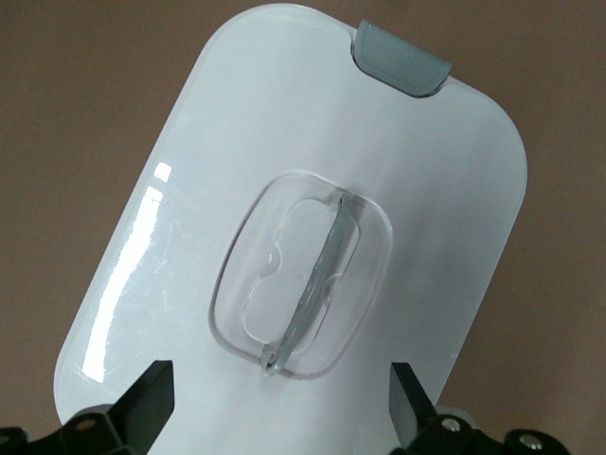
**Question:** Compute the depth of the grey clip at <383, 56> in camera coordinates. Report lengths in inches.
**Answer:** approx. 9.1 inches

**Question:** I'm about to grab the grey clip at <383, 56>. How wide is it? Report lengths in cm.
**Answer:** approx. 2.9 centimetres

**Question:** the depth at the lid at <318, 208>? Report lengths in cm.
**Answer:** approx. 23.1 centimetres

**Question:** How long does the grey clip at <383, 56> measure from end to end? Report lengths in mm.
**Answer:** approx. 60 millimetres

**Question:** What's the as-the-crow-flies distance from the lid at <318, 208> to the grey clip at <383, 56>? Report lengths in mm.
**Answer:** approx. 104 millimetres

